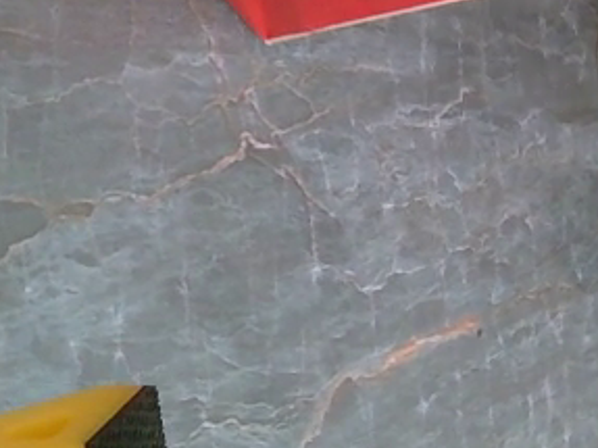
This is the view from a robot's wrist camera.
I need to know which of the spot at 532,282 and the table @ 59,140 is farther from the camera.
spot at 532,282
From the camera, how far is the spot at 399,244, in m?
0.316
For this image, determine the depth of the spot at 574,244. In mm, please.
383
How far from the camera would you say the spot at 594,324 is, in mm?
398
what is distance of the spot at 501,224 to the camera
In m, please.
0.351
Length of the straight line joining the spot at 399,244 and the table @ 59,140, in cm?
13.5
